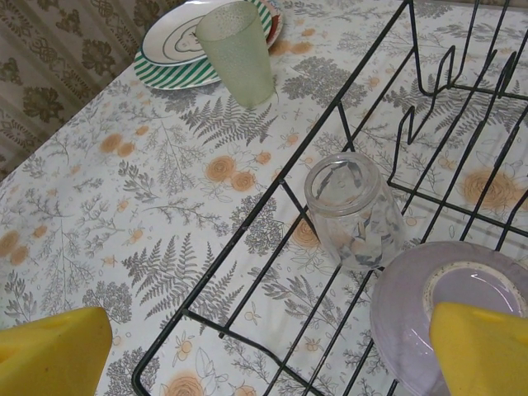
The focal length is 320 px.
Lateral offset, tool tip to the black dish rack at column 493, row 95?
right: 20.9 cm
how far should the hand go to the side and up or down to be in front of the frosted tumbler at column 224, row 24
left: 5.1 cm and up: 9.9 cm
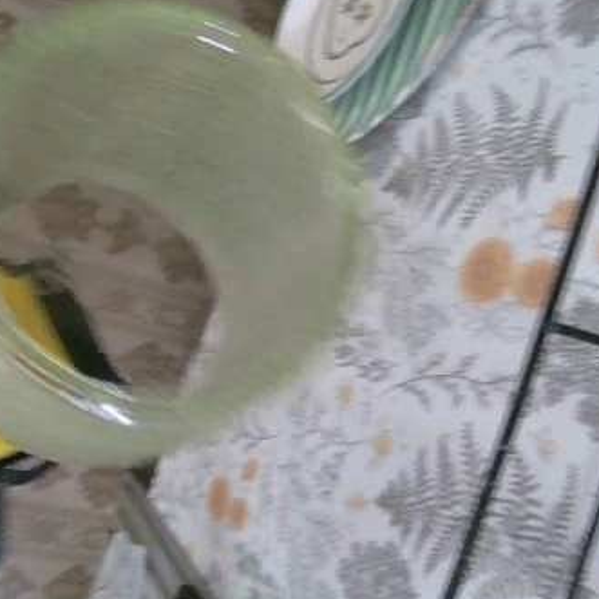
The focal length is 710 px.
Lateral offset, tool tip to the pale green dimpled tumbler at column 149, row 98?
left: 1.6 cm
